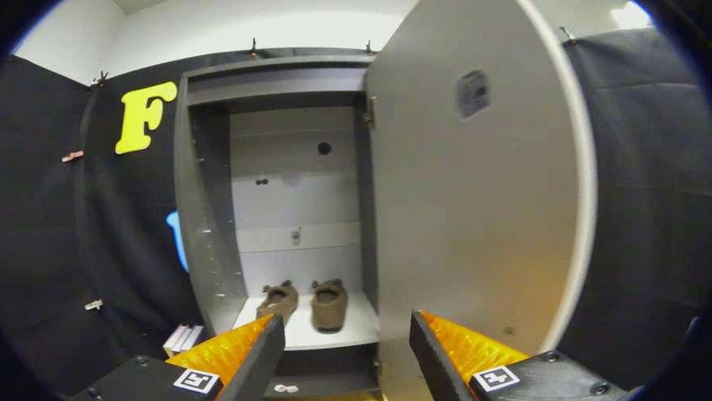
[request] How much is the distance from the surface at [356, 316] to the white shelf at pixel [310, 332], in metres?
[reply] roughly 0.121m
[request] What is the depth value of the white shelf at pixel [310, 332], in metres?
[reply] About 0.489m.
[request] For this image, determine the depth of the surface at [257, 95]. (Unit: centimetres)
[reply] 40.5cm.
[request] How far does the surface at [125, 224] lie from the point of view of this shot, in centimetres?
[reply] 66.1cm, roughly.
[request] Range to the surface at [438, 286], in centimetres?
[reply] The depth is 27.5cm.
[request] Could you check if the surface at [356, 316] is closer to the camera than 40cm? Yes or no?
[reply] No.
